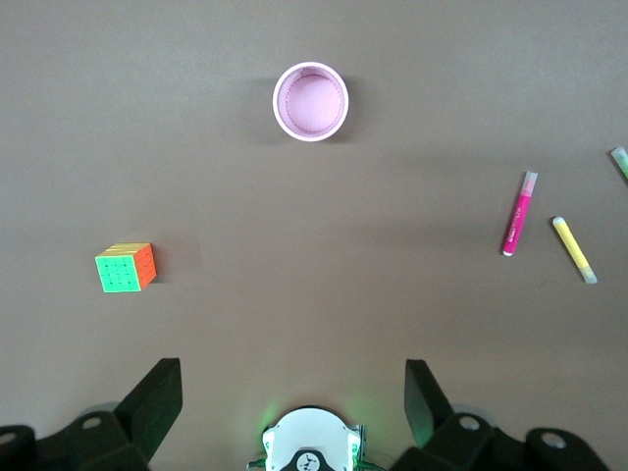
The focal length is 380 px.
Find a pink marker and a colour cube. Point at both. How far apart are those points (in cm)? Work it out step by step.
Pink marker: pixel (517, 221), depth: about 57.8 cm
Colour cube: pixel (125, 265), depth: about 56.2 cm
Difference in the image plane: about 59.5 cm
Depth difference = 57.8 - 56.2 = 1.6 cm
Straight-line distance = sqrt(difference in the image plane^2 + depth difference^2) = sqrt(59.5^2 + 1.6^2) = 59.5 cm
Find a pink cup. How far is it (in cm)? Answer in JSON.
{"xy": [310, 97], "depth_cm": 53.1}
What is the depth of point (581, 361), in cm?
66.7
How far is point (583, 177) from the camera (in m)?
0.56
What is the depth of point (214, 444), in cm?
74.9
